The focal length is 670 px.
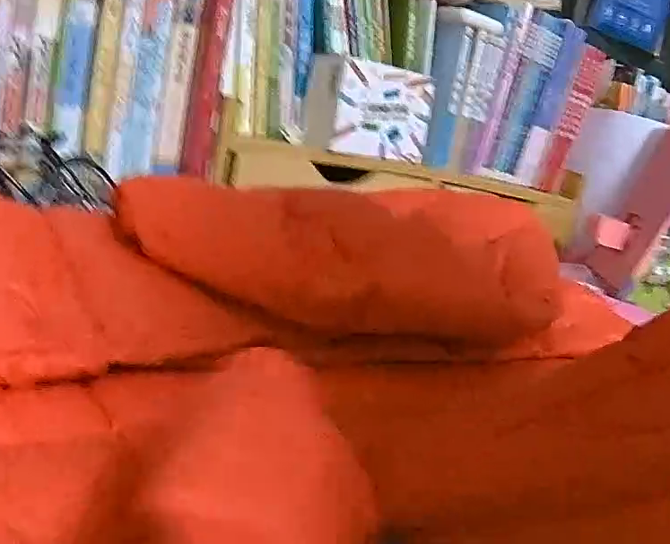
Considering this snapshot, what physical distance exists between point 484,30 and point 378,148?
199 mm

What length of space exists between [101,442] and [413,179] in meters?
0.535

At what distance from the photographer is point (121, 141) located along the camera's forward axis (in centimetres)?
56.1

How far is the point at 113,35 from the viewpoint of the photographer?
0.531 metres

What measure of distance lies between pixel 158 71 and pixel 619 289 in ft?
1.703

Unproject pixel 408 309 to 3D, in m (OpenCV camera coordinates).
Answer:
(0.032, 0.016, 0.288)

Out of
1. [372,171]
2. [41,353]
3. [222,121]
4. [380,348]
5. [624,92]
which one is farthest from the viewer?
[624,92]

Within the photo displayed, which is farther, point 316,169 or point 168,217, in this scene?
point 316,169

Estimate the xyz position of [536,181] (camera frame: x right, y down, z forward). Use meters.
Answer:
(0.258, -0.122, 0.835)

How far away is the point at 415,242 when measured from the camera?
32.6 centimetres

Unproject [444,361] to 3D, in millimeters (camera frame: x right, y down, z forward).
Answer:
(50, 40, 301)

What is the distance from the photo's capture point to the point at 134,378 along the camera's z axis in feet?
0.757

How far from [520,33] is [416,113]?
197 millimetres

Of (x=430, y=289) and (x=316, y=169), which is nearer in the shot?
(x=430, y=289)

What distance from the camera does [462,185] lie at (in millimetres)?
719

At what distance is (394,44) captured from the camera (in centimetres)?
71.0

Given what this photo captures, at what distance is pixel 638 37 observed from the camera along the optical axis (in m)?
0.799

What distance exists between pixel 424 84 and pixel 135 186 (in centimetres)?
42.5

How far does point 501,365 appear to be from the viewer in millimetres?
314

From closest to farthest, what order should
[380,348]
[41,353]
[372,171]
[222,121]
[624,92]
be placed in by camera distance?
1. [41,353]
2. [380,348]
3. [222,121]
4. [372,171]
5. [624,92]

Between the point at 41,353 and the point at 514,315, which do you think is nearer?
the point at 41,353

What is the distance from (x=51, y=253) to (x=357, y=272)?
0.131 metres

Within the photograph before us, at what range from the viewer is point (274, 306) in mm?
270
